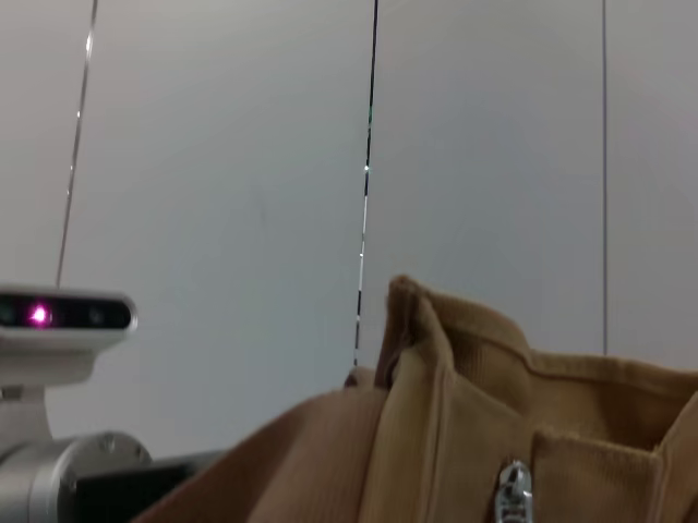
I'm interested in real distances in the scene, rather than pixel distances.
Prompt: From the point at (588, 253), how far is the point at (575, 279)? No need to be exact.
Response: approx. 28 millimeters

Prompt: What's the length of the vector from the point at (522, 113) to the point at (616, 90)? No need to be exact.
Response: approx. 101 millimeters

Prompt: Range to the point at (616, 90)? No need to be exact.
Response: approx. 633 millimeters

Prompt: Could you work out the distance between the point at (548, 141) and the point at (549, 74)? No need to be exact.
Response: approx. 71 millimeters

